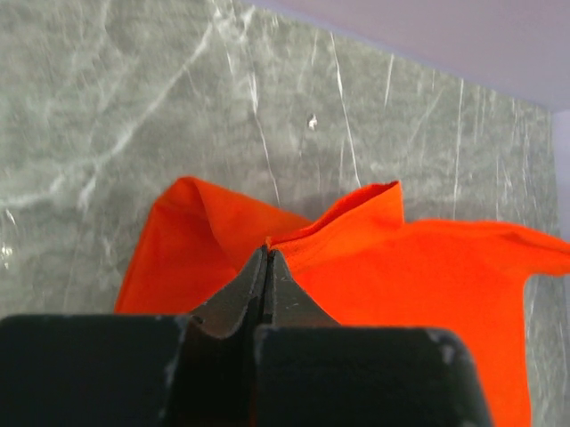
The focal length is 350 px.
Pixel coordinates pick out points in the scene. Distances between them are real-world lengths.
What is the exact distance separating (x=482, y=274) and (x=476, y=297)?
0.095ft

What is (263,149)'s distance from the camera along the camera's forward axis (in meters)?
0.279

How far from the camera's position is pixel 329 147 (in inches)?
12.58

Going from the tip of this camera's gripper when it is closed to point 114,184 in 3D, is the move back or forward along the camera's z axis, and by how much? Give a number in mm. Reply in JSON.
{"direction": "forward", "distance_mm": 65}

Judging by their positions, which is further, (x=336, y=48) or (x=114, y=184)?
(x=336, y=48)

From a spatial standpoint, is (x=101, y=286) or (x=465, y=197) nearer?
(x=101, y=286)

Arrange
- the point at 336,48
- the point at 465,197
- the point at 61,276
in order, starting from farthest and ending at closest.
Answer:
the point at 465,197 > the point at 336,48 > the point at 61,276

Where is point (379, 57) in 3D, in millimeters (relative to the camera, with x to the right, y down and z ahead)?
(102, -169, 370)

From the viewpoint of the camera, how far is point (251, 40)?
277 mm

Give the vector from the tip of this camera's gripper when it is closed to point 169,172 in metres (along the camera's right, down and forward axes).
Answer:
(-0.071, -0.047, 0.085)

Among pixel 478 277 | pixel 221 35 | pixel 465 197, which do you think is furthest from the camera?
pixel 465 197

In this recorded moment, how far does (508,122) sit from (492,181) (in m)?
0.122

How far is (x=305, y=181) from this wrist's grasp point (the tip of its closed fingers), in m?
0.161

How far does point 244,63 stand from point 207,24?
3.8cm

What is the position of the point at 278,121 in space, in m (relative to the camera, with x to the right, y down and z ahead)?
(-0.005, -0.078, 0.288)

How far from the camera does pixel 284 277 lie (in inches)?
4.26

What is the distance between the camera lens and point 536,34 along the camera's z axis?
381mm

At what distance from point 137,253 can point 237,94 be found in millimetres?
139

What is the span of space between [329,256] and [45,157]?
20.9 cm

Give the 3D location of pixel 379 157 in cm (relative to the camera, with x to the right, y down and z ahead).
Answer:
(9.9, -6.1, 36.1)

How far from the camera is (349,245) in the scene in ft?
0.995

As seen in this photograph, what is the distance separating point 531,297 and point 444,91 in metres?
0.371

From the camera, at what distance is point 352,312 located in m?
0.319

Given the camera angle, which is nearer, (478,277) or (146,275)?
(146,275)

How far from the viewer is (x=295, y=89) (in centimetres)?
30.1

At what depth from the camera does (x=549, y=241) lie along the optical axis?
47.3 cm

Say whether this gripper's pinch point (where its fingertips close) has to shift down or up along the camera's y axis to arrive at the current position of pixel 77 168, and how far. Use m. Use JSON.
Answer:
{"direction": "up", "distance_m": 0.045}
